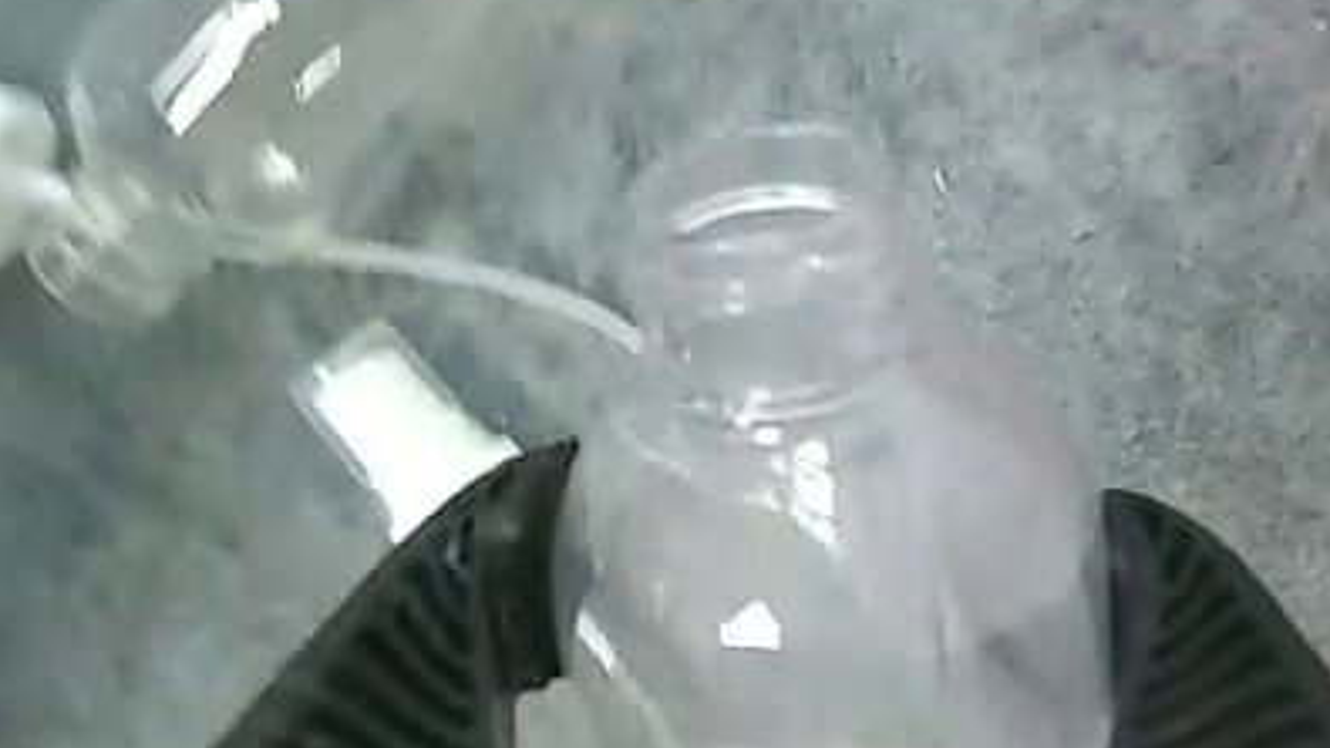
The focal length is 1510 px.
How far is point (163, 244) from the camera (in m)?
0.23
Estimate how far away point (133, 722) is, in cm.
24.2
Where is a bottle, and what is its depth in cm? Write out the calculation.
Position in the image: (752, 577)
Edges: (567, 604), (1102, 604)
Size in the image = 1102 − 567 = 535 px
Actual size ≈ 4.2 cm
Distance from the camera = focal length × actual size ÷ size in the image = 1510 × 4.2 ÷ 535 = 11.9 cm
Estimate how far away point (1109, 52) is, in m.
0.24
